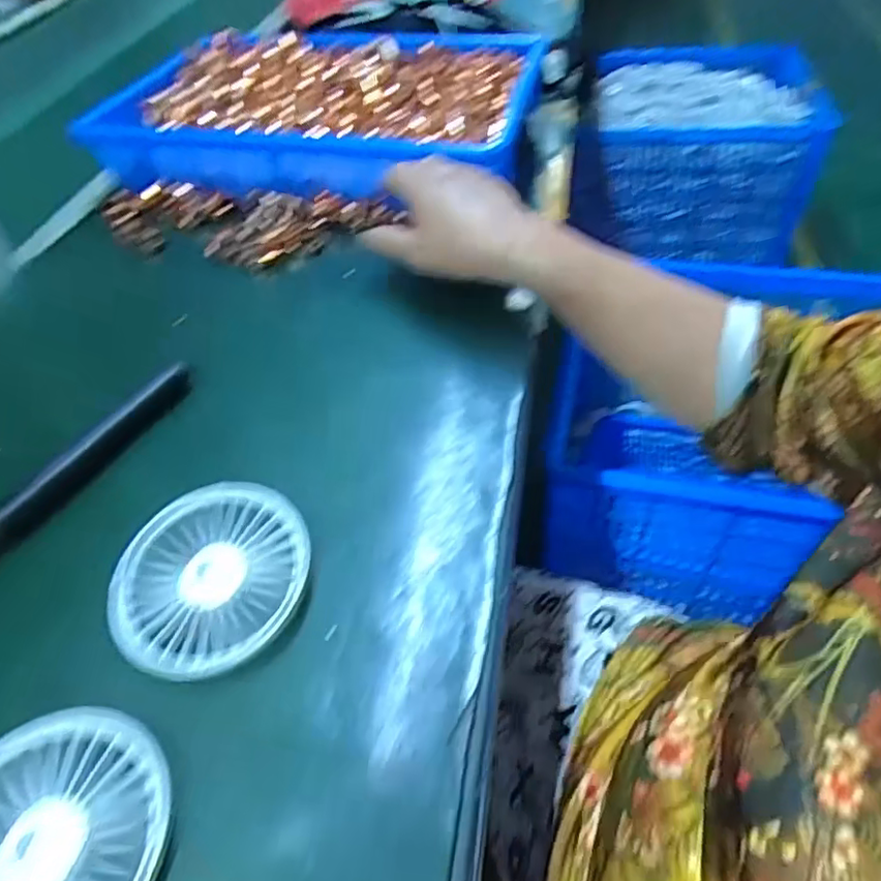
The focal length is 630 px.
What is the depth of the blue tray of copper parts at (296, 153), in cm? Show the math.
Endpoints: (68, 132), (538, 93)
Real size ≈ 41.1 cm
Size in the image = √((538 - 68)² + (132 - 93)²) = 472 px
Depth = focal length × real size / size in the image = 630 × 41.1 / 472 = 54.9 cm
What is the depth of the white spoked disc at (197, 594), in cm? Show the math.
Endpoints: (109, 581), (307, 581)
Real size ≈ 9.3 cm
Size in the image = 307 - 109 = 198 px
Depth = focal length × real size / size in the image = 630 × 9.3 / 198 = 29.6 cm
